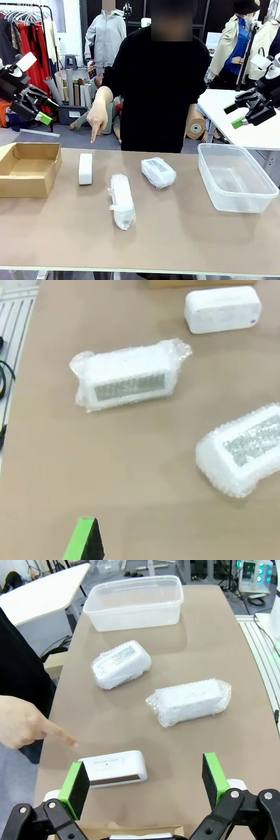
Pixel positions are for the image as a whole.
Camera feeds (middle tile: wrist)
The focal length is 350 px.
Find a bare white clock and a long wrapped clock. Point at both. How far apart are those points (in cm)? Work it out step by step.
Bare white clock: pixel (222, 309), depth ~ 59.7 cm
Long wrapped clock: pixel (125, 374), depth ~ 49.9 cm
Difference in the image plane ~ 20.1 cm
Depth difference = 59.7 - 49.9 = 9.8 cm
Distance = sqrt(difference in the image plane**2 + depth difference**2) = sqrt(20.1**2 + 9.8**2) = 22.4 cm
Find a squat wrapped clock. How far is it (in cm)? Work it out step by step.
Position in the image: (252, 445)
Edge pixels: (231, 422), (268, 475)
Size in pixels = sqrt((268 - 231)**2 + (475 - 422)**2) = 65 px
Actual size ~ 8.8 cm
Depth = focal length * actual size / size in pixels = 350 * 8.8 / 65 = 47.4 cm
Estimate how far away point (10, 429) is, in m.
0.530
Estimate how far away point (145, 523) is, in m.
0.472
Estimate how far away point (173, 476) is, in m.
0.508
